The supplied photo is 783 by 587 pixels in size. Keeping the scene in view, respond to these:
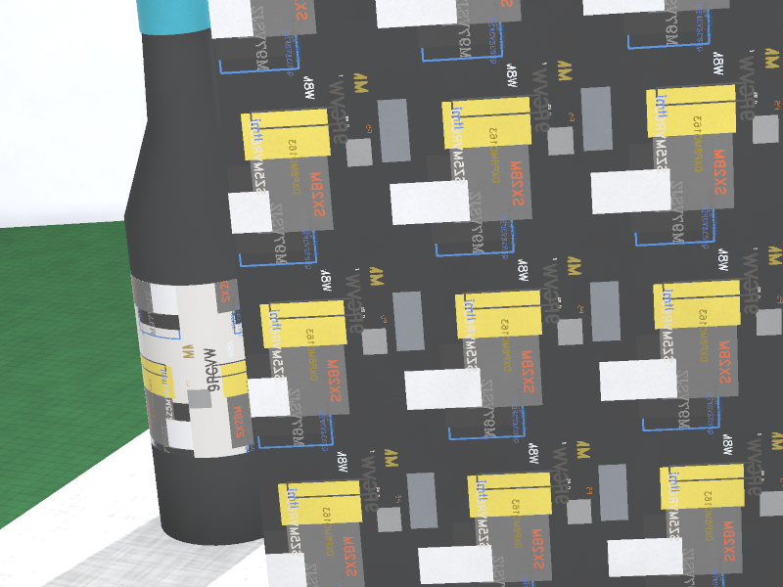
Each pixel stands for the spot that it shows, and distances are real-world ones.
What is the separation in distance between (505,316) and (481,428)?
0.040 metres

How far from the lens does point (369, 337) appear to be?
653 millimetres

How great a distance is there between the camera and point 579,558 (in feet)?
2.207

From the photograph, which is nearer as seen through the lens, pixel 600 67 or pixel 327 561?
pixel 600 67

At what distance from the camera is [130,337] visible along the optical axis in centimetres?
333.0

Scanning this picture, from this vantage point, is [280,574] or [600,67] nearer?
[600,67]

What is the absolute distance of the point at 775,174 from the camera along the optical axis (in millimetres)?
627

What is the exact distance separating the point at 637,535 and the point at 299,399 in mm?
121

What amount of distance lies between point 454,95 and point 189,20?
0.198m

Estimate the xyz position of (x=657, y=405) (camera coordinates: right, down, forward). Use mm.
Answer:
(86, 36, 654)

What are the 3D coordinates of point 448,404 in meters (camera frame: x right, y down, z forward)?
(0.019, 0.036, 0.658)

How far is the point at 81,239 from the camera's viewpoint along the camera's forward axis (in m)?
3.917

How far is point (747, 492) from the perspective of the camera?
0.661 meters

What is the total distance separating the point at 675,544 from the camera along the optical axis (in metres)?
0.669

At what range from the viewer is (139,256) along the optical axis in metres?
0.815

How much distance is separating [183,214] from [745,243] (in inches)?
10.09

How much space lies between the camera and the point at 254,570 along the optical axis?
818mm

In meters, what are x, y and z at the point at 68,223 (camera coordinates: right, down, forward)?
(-0.648, -0.140, 4.030)

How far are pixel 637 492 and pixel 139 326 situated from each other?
25.5 cm

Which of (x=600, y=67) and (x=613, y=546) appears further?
(x=613, y=546)

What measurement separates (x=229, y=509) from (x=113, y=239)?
10.184 feet
